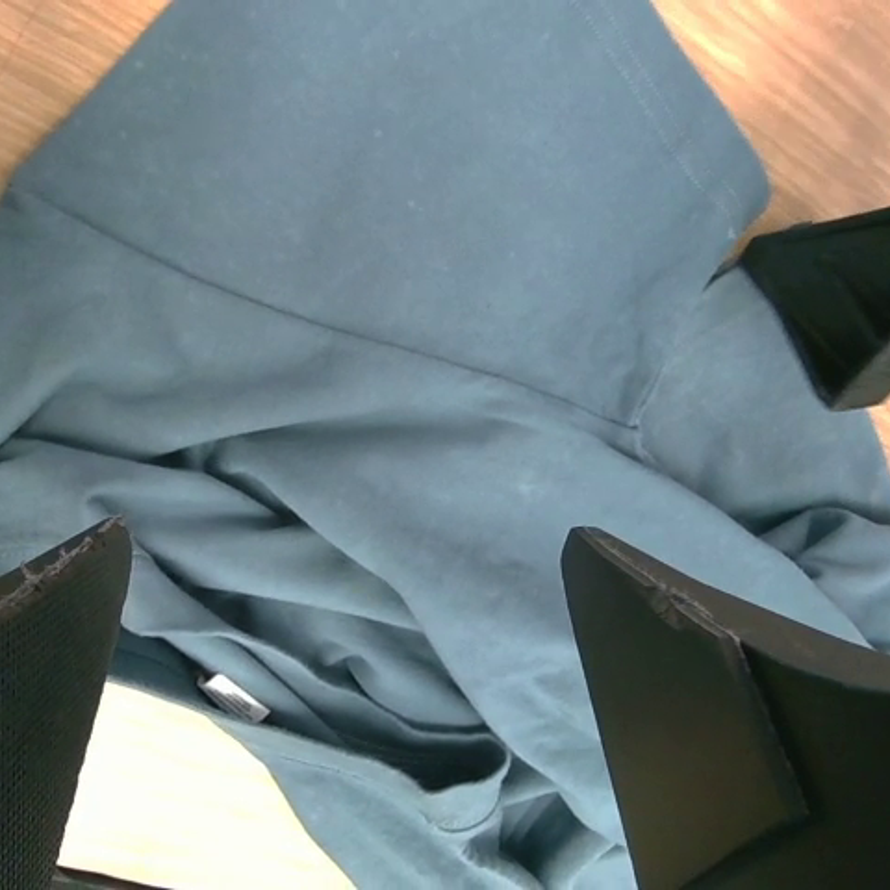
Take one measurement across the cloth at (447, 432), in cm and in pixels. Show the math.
Physical span ≈ 29.9 cm
Edge pixels: (248, 748), (685, 57)
Span in the image = √((685 − 248)² + (748 − 57)²) = 818 px
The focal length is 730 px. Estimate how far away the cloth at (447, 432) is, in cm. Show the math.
Distance from the camera = focal length × physical span ÷ span in the image = 730 × 29.9 ÷ 818 = 26.7 cm
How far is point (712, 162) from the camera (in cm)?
27.1
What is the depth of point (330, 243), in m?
0.25
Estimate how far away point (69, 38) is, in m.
0.22
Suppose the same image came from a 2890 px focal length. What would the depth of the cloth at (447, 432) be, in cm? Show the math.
Distance from the camera = focal length × physical span ÷ span in the image = 2890 × 29.9 ÷ 818 = 105.6 cm
